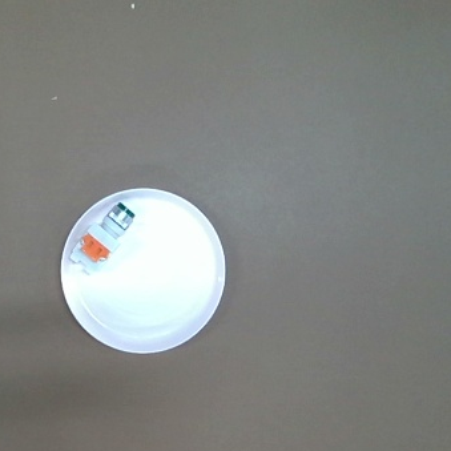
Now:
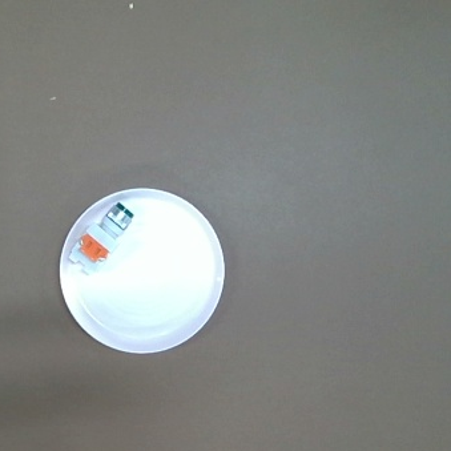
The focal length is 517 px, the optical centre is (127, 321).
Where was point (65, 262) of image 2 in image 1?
[66, 262]
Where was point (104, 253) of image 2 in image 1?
[105, 253]
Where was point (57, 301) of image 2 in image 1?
[59, 301]
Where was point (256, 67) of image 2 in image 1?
[257, 67]
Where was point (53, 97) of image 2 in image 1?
[55, 97]
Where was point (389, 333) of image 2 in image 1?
[389, 333]
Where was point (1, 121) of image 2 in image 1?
[3, 121]
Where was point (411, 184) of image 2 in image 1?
[412, 184]
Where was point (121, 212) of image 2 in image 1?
[122, 212]
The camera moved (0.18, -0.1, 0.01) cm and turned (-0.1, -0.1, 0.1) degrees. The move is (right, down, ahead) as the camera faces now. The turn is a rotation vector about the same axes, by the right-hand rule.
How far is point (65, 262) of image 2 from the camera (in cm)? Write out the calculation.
Same point in image 1: (66, 262)
Lens distortion: small
Without the rotation = (66, 262) rotated by (0.1, 0.1, -0.1) degrees = (67, 261)
Disparity in x = 67 - 65 = 2 px, too small to triangulate
Depth ≈ 58.3 cm
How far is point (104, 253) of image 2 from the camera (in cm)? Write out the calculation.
Same point in image 1: (105, 253)
Lens distortion: small
Without the rotation = (105, 253) rotated by (0.1, 0.1, -0.1) degrees = (106, 252)
Disparity in x = 106 - 104 = 2 px, too small to triangulate
Depth ≈ 56.3 cm
